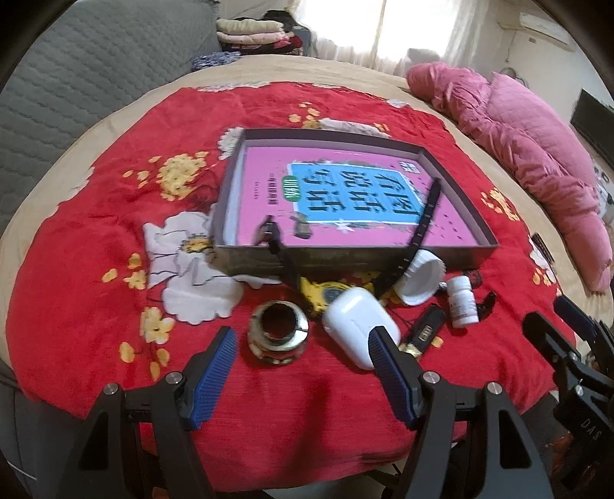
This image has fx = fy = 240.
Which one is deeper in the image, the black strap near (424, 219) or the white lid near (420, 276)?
Given the white lid near (420, 276) and the black strap near (424, 219), the farther one from the lens is the white lid.
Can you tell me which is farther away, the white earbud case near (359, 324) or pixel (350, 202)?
Between pixel (350, 202) and the white earbud case near (359, 324), the one that lies farther from the camera is pixel (350, 202).
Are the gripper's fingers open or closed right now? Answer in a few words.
They are open
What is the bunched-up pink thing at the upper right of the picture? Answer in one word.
Bedding
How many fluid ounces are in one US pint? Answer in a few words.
16 fluid ounces
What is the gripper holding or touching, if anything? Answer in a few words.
Nothing is being held
